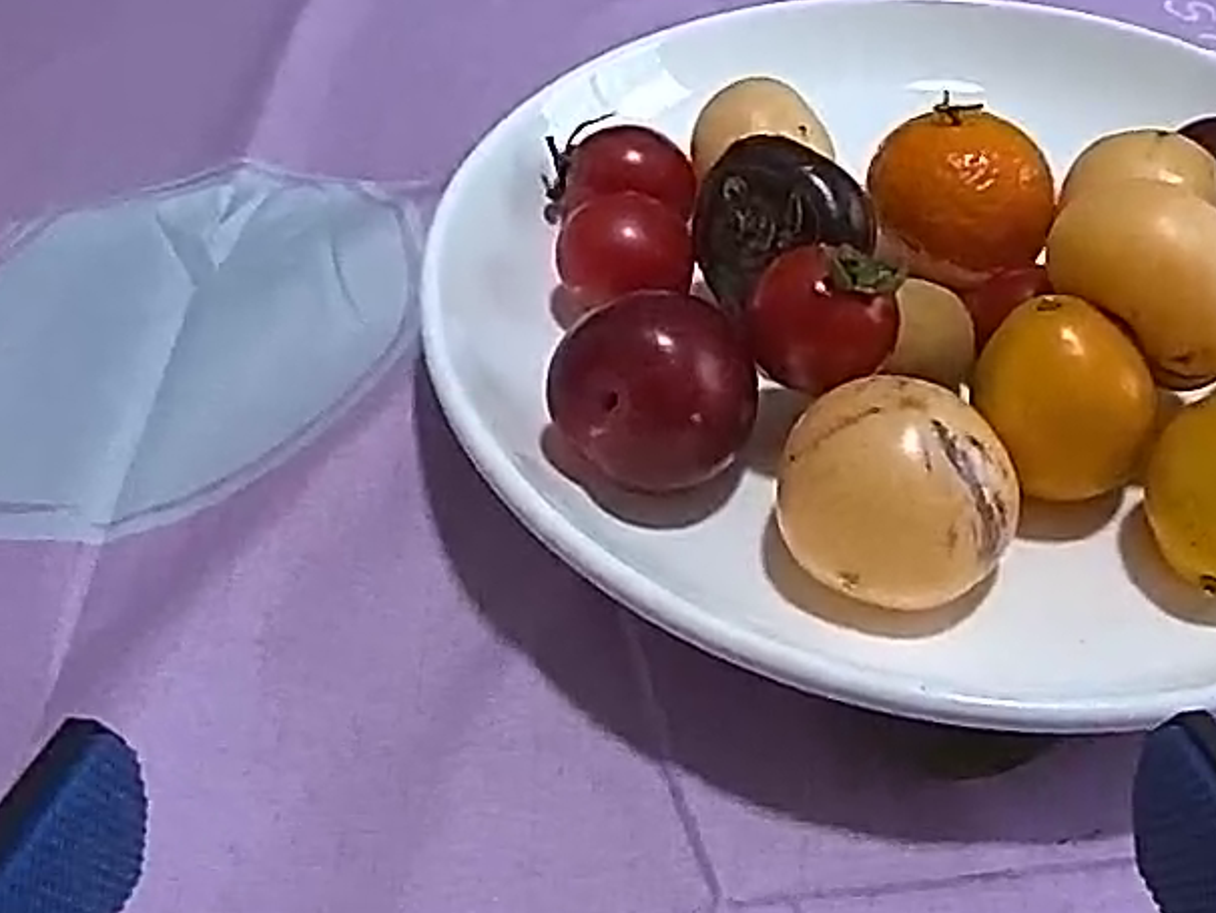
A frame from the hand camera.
Someone wants to drag the pale speckled round fruit at (893, 492) to the dark red plum. Do they drag it right or left in the picture?
Left.
quick one: in the image, would the dark purple fruit at (783, 211) go down or up to get to the pale speckled round fruit at (893, 492)?
Down.
Is the width of the pale speckled round fruit at (893, 492) under 10 centimeters? Answer yes or no.
Yes.
From what you can see, is the dark red plum too wide to fit between fingers opened to 3 centimeters? Answer yes or no.
Yes.
Answer down or up: on screen, which way is the dark purple fruit at (783, 211) from the dark red plum?
Up.
